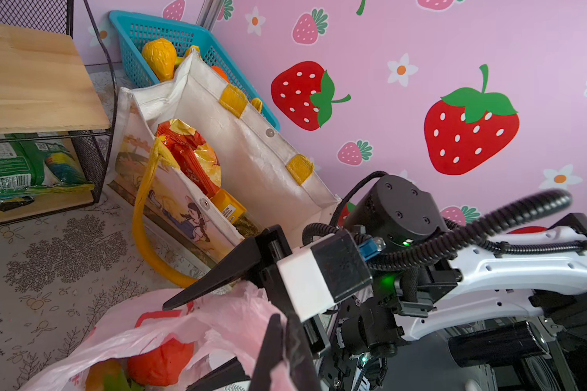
**Which way should the red-orange snack packet at column 193, row 153 slide to reach the farther side edge of the photo, left or right?
A: right
B: left**
A

**If the camera pans steadily, which direction, left or right, makes the red-orange snack packet at column 193, row 153 drop out of view soonest?
A: right
B: left**
A

**Is the pixel column number of the bag handle at column 162, row 156 lower than that of the image's centre column?
A: no
B: yes**
B

